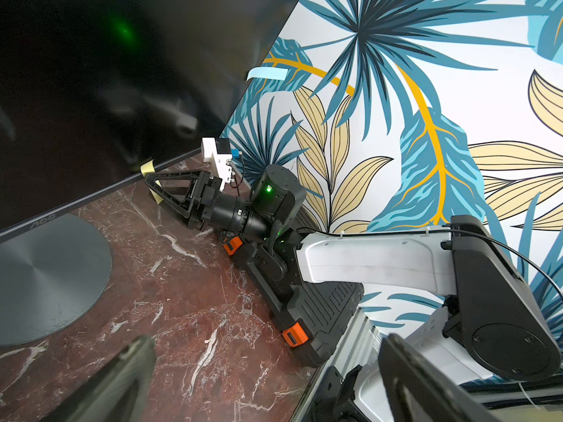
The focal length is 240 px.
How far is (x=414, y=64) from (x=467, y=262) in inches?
16.93

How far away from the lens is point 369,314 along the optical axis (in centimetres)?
71.5

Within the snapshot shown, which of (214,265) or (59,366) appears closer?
(59,366)

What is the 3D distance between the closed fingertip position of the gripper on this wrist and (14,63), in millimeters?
197

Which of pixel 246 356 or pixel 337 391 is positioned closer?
pixel 246 356

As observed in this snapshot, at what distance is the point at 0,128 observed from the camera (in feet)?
0.463

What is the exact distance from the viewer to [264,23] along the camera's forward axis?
30.1 centimetres

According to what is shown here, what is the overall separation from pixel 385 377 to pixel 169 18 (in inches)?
10.18

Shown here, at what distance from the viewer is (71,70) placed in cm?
15.1

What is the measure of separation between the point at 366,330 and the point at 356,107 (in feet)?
1.845

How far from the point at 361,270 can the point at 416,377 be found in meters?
0.241

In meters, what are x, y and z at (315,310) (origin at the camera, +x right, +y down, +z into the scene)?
(0.070, 0.201, 0.519)

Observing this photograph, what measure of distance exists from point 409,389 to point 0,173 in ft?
0.905

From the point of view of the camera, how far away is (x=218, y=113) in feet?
1.257

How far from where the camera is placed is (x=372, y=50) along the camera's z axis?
0.527 metres

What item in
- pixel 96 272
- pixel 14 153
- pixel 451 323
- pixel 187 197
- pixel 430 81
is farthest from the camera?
pixel 430 81

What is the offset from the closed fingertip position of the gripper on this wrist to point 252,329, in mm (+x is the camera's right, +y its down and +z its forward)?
(-56, 182, 396)

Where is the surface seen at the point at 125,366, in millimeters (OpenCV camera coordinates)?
(-51, 47, 74)

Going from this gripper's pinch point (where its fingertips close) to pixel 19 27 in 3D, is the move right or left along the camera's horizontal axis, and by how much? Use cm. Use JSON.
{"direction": "left", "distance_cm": 13.2}

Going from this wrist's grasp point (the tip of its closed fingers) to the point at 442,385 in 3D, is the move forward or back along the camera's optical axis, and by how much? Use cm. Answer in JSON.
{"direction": "back", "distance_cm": 2.6}

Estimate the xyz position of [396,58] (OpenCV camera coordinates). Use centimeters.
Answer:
(23.7, -29.8, 50.9)

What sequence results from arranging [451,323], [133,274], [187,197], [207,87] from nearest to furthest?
[451,323], [207,87], [187,197], [133,274]

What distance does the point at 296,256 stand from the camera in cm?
34.8

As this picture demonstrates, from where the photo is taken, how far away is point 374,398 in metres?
0.357

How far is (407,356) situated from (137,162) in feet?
1.098

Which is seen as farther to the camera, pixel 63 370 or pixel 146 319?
pixel 146 319

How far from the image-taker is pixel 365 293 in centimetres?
70.3
